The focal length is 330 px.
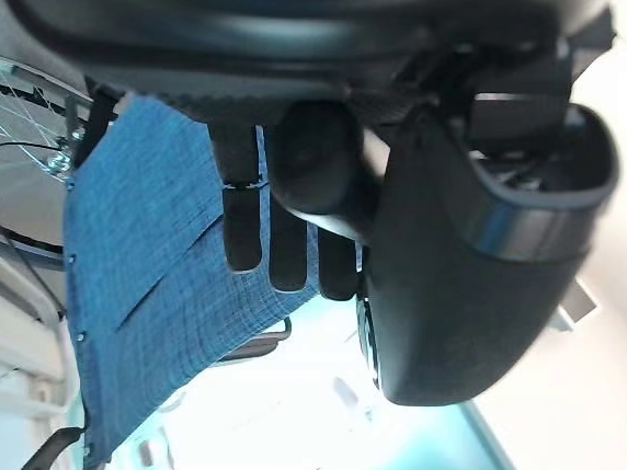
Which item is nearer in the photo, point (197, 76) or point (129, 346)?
point (197, 76)

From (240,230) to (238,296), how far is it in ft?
0.43

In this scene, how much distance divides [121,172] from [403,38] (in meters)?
0.45

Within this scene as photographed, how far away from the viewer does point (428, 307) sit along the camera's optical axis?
0.209 ft

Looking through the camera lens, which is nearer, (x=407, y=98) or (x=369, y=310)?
(x=407, y=98)

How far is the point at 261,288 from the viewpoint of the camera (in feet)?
0.80

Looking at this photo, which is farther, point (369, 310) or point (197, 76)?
point (369, 310)

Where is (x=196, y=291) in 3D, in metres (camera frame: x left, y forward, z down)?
(0.102, 0.293, 0.050)

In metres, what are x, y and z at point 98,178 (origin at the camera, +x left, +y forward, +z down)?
(0.286, 0.450, -0.076)

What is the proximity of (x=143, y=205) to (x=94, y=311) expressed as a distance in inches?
5.62

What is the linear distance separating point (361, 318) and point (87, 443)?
1.285 ft

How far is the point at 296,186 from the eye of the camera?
6.4cm

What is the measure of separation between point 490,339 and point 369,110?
0.05 metres

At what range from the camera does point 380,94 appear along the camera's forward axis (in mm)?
57

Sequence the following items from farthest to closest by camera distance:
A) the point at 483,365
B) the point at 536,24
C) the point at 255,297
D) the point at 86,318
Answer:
the point at 86,318 > the point at 255,297 > the point at 483,365 > the point at 536,24

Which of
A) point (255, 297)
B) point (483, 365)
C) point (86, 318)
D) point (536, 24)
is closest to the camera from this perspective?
point (536, 24)

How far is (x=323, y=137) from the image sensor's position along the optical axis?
0.06 m

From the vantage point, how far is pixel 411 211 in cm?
6.1

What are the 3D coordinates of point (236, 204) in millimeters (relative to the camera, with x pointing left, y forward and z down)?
(32, 138, -13)

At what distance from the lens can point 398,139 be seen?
0.06 meters

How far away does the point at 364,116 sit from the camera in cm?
6.2

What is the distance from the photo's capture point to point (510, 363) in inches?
2.68

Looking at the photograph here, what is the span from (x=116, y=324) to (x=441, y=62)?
0.41m
